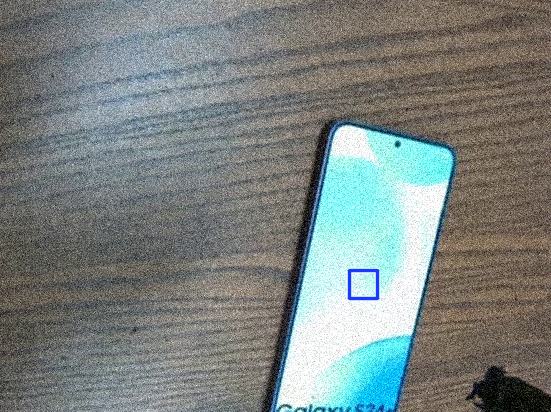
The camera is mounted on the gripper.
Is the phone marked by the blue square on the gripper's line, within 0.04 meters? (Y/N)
N

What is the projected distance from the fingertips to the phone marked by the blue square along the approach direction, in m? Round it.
0.14

